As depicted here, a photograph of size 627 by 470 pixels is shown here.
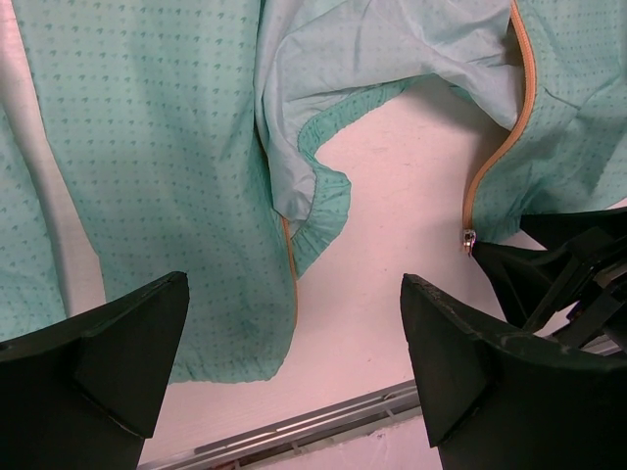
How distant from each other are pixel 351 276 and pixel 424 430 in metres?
0.20

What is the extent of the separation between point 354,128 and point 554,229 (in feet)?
0.56

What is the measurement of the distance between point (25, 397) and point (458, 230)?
29.0cm

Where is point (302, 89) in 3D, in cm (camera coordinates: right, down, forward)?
(-0.2, -7.9, 20.2)

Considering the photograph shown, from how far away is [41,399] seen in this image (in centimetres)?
6.9

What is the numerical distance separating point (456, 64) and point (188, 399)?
10.66 inches

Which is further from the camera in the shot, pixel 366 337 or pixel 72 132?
pixel 366 337

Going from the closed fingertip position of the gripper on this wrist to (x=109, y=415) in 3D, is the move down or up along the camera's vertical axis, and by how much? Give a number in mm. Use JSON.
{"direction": "down", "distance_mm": 26}

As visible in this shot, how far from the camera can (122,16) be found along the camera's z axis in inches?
6.50

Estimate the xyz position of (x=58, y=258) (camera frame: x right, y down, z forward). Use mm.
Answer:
(-137, 11, 211)

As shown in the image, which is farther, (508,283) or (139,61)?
(508,283)

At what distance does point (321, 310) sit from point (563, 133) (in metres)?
0.21

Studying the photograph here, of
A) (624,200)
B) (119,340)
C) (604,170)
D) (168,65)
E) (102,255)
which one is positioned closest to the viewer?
(119,340)

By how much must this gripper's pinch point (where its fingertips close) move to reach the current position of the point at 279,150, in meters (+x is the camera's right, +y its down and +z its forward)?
(-0.008, -0.061, 0.042)

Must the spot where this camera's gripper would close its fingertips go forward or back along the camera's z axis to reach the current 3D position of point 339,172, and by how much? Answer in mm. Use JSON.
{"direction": "forward", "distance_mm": 57}

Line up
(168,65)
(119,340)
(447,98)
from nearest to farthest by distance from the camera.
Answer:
1. (119,340)
2. (168,65)
3. (447,98)

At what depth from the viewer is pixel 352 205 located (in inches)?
10.27

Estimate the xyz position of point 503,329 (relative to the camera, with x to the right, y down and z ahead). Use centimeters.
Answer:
(4.6, 2.1, 9.0)

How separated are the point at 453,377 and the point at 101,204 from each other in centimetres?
17.4

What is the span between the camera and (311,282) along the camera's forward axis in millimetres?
272

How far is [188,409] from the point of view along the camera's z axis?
0.904ft

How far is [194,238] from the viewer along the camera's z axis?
0.20 meters

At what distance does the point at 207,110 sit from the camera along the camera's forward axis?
0.17 metres

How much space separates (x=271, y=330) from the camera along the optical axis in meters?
0.24

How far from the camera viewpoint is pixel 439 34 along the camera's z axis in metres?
0.22

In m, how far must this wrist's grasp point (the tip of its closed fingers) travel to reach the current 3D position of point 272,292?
0.08

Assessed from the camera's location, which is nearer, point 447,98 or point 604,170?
point 447,98
